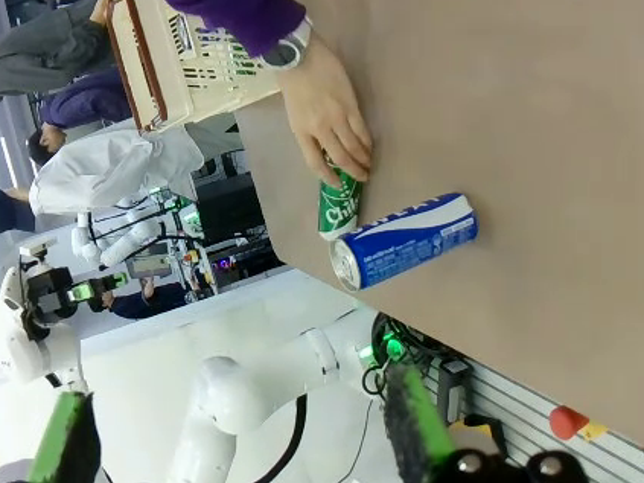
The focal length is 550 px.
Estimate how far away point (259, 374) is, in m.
0.972
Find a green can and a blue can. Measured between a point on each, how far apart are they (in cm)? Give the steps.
Green can: pixel (337, 203), depth ~ 67.0 cm
Blue can: pixel (402, 241), depth ~ 46.0 cm
Gap in the image plane ~ 5.3 cm
Depth gap = 67.0 - 46.0 = 21.0 cm
Straight-line distance = sqrt(gap in the image plane**2 + depth gap**2) = sqrt(5.3**2 + 21.0**2) = 21.7 cm
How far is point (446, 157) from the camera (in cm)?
49.4
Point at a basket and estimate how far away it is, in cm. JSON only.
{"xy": [184, 70], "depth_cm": 71.5}
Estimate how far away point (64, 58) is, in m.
1.753
